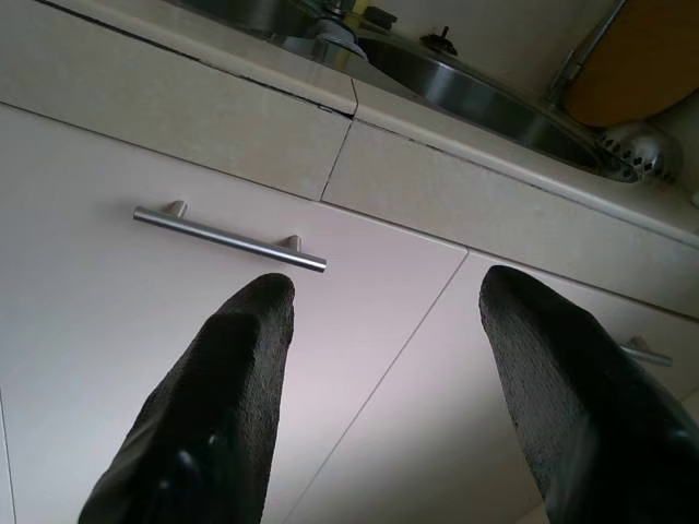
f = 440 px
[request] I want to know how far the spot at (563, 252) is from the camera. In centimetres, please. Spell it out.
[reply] Forty centimetres
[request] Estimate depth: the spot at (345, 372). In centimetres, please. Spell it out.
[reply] Forty-nine centimetres
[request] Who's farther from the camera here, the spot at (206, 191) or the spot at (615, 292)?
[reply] The spot at (615, 292)
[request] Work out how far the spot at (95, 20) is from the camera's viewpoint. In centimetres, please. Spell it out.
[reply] Twenty-six centimetres
